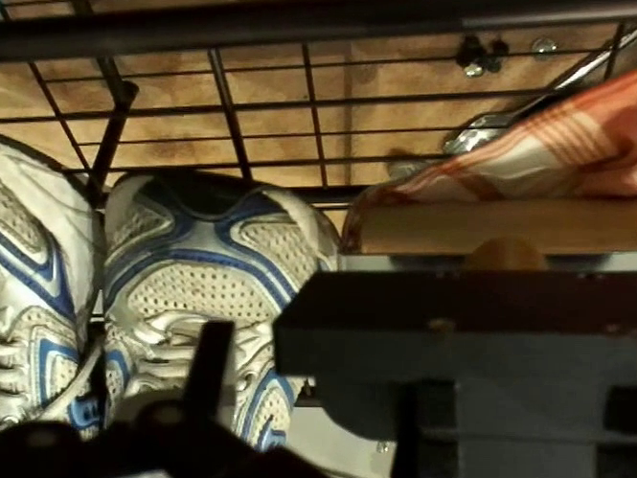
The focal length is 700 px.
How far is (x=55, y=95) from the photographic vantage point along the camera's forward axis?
0.65m

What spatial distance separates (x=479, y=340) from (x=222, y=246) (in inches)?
5.16

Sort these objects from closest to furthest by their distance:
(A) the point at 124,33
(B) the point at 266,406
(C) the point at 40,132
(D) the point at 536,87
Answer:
1. (A) the point at 124,33
2. (B) the point at 266,406
3. (D) the point at 536,87
4. (C) the point at 40,132

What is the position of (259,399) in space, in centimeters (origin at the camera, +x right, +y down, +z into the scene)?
(-2.8, 7.5, 32.4)

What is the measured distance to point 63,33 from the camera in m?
0.23

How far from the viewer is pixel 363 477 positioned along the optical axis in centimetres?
202.6

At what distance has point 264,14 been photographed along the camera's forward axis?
230mm

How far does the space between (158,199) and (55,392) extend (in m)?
0.12

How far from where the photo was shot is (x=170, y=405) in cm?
11.5

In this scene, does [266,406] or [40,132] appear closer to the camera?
[266,406]

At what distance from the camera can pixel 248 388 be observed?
312 millimetres

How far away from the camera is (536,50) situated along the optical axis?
1.911ft

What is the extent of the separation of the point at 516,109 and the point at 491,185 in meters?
0.37

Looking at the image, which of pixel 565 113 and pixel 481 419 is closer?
pixel 481 419

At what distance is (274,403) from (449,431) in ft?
0.66

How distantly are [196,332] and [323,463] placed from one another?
178.0 cm

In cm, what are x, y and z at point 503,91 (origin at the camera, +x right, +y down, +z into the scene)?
(15.7, -12.5, 61.3)

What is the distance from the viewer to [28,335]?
0.29 m

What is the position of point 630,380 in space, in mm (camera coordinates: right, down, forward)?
(57, 26, 131)

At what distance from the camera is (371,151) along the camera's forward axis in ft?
2.25

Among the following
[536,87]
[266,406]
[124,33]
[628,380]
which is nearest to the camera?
[628,380]

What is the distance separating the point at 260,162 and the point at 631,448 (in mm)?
594

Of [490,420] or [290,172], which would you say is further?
[290,172]
